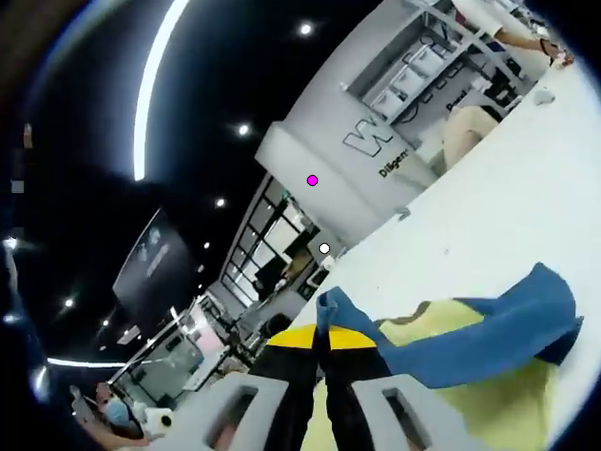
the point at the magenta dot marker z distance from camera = 2.74 meters
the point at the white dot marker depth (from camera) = 2.47 meters
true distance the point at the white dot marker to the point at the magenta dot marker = 0.94 meters
